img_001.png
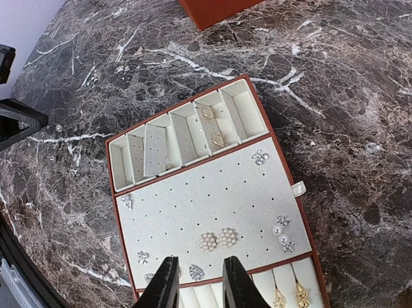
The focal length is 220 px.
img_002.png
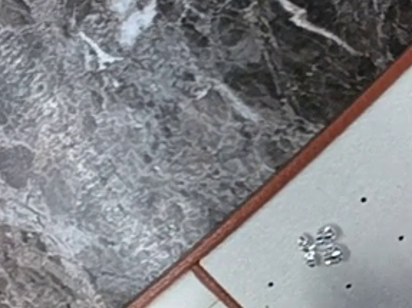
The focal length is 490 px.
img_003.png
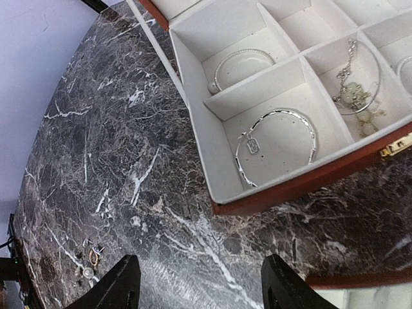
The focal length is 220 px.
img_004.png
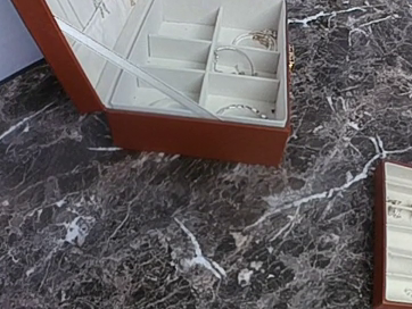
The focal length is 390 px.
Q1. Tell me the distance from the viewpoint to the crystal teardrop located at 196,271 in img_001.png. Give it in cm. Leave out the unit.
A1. 15.0

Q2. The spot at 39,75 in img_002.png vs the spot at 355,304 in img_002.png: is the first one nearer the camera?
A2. No

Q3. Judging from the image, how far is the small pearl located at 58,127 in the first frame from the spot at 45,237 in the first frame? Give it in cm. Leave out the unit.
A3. 16.9

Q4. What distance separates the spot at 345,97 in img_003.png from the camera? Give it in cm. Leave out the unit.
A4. 14.1

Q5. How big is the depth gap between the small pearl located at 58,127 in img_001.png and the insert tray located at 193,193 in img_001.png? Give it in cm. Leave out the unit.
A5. 12.3

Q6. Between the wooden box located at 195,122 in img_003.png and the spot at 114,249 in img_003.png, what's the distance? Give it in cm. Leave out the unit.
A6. 18.7

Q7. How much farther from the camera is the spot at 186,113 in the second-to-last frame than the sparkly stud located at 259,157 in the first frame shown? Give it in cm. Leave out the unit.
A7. 7.1

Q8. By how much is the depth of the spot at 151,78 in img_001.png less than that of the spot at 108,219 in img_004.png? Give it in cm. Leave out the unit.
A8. 10.5

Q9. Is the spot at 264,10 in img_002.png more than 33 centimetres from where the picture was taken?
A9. No

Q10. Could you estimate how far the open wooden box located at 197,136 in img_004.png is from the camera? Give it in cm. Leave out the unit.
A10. 37.0

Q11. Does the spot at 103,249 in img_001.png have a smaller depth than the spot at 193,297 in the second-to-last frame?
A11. No

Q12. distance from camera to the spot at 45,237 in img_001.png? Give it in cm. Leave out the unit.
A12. 25.5

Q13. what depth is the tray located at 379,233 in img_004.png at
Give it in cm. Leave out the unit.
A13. 33.4

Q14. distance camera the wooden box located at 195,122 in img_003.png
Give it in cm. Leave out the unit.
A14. 13.9

